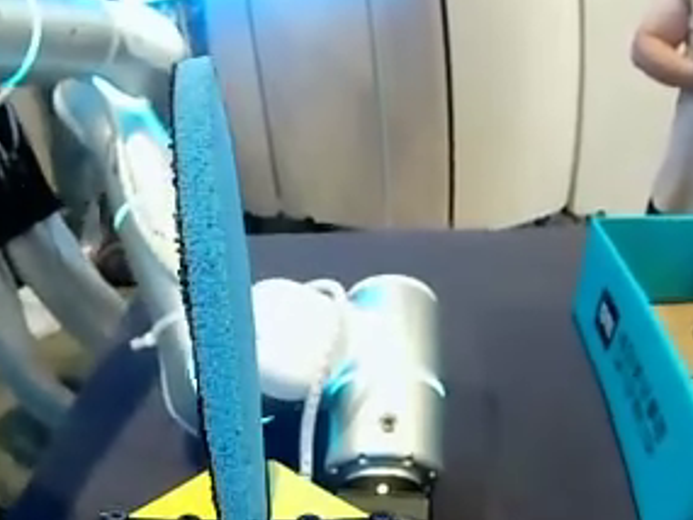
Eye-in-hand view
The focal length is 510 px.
### camera to point <599, 207> distance pls
Around 2.18m.

### Which one is closer up, point <339, 193> or point <317, 37>?
Point <317, 37>.

### I need to know which of point <348, 314> and point <582, 98> is farther from the camera.
Point <582, 98>.

